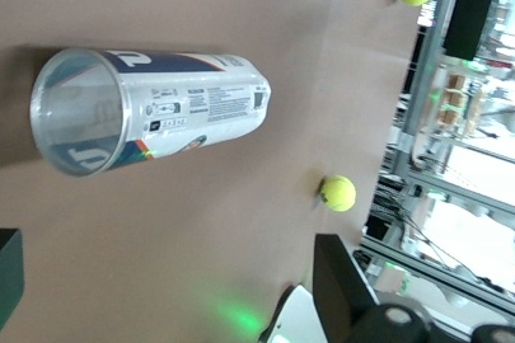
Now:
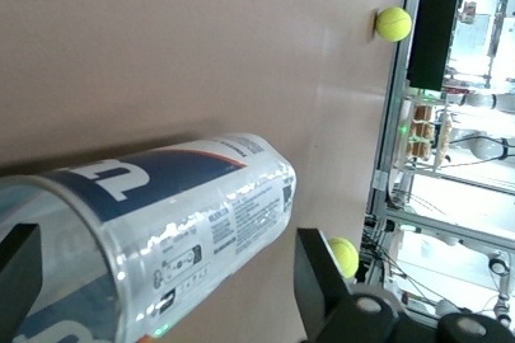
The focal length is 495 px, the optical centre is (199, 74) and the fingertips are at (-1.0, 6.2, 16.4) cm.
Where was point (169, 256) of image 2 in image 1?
[157, 101]
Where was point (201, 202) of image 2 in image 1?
[183, 81]
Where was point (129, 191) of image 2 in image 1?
[137, 63]
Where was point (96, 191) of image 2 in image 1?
[117, 60]
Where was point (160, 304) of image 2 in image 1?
[150, 125]
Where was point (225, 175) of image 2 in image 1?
[206, 72]
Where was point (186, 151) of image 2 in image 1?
[183, 56]
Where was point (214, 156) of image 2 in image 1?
[201, 61]
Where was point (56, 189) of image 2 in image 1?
[99, 57]
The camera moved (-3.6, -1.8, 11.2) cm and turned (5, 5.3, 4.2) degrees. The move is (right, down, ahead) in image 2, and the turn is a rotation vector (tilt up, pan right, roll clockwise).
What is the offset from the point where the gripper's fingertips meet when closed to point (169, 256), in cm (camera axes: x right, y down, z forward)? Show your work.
Match in image 1: (157, 101)
Lens distortion: small
Without the rotation = (157, 101) rotated by (-5, -5.3, -4.2) degrees = (114, 150)
Disparity in y = 150 - 256 = -106 px
Pixels from centre = 150 - 74 = 76 px
Depth = (focal length × move down - pixels from centre × move ahead) / disparity = (495 × (-1.8) - 76 × 11.2) / (-106) = (-891 - 851.2) / (-106) = -1742.2 / (-106) = 16.4 cm
Right of the camera = (x - centre x) × depth / focal length = (169 - 199) × 16.4 / 495 = -1.0 cm
Down from the camera = (y - centre y) × depth / focal length = (256 - 74) × 16.4 / 495 = 6.0 cm
From the fingertips = (right, down, depth) - fingertips = (-1.0, 6.0, 16.4) - (-1.0, 6.2, 16.4) = (0.0, -0.2, 0.0) cm
Between the fingers? yes
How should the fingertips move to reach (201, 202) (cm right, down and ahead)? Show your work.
Match in image 1: (183, 81)
Lens distortion: small
Without the rotation = (183, 81) rotated by (-5, -5.3, -4.2) degrees = (139, 127)
Disparity in y = 127 - 202 = -75 px
Pixels from centre = 127 - 74 = 53 px
Depth = (focal length × move down - pixels from centre × move ahead) / disparity = (495 × (-1.8) - 53 × 11.2) / (-75) = (-891 - 593.6) / (-75) = -1484.6 / (-75) = 19.8 cm
Right of the camera = (x - centre x) × depth / focal length = (201 - 199) × 19.8 / 495 = 0.1 cm
Down from the camera = (y - centre y) × depth / focal length = (202 - 74) × 19.8 / 495 = 5.1 cm
From the fingertips = (right, down, depth) - fingertips = (0.1, 5.1, 19.8) - (-1.0, 6.2, 16.4) = (1.1, -1.1, 3.4) cm
Between the fingers? no
